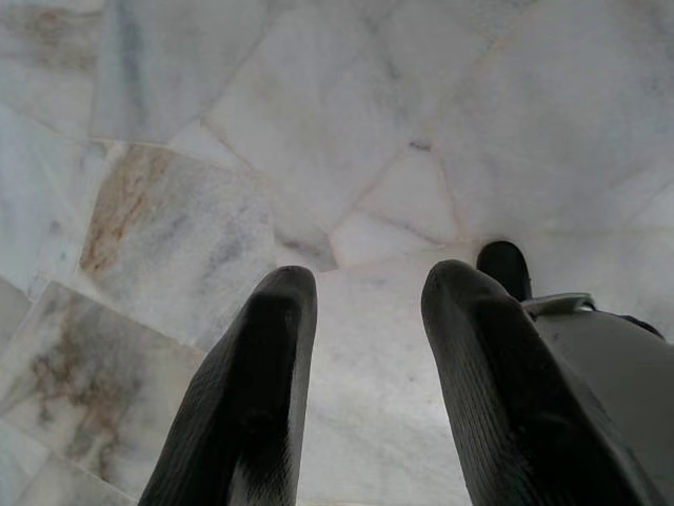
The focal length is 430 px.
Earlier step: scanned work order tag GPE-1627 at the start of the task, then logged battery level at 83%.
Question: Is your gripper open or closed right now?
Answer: Open.

Question: Is the spot at pixel (47, 86) nearer than 200 centimeters to the camera or not?
Answer: Yes.

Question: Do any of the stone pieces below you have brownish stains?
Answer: Yes, some do.

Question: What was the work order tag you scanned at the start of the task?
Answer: GPE-1627

Question: What's the camera's distance to the marble floor at (212, 125)? Round it.
Answer: About 75 centimeters.

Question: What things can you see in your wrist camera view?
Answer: Two black gripper fingers, a stone floor, a dark rounded object, and a pale grey shape with a metallic piece.

